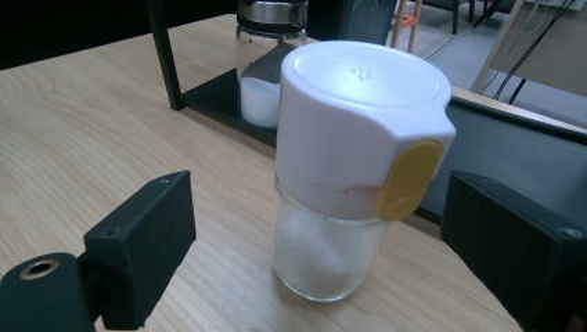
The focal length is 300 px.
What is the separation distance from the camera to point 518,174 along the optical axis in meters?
0.253

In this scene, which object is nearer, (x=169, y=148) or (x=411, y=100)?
(x=411, y=100)

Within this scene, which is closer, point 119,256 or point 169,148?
point 119,256

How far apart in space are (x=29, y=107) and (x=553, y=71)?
5.021 feet

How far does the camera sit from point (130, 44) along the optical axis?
0.431 metres

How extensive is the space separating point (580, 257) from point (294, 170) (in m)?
0.079

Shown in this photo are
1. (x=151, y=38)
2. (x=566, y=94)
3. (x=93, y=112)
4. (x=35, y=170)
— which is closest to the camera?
(x=35, y=170)

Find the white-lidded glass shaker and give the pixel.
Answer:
[350, 166]

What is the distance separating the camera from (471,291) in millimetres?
184

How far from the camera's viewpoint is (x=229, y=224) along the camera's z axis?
8.24 inches

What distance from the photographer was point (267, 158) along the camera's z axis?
0.866 ft

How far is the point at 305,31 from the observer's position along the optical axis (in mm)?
241

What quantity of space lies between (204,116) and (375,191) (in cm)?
24.7

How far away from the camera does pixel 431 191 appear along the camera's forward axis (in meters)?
0.231

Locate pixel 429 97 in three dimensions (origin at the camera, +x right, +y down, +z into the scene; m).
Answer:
(0.042, -0.021, 0.092)

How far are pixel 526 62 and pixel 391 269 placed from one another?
4.508 ft

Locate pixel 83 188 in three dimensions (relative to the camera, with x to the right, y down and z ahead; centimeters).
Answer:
(-15.7, 1.8, 22.5)

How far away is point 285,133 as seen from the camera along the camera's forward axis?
0.109 m
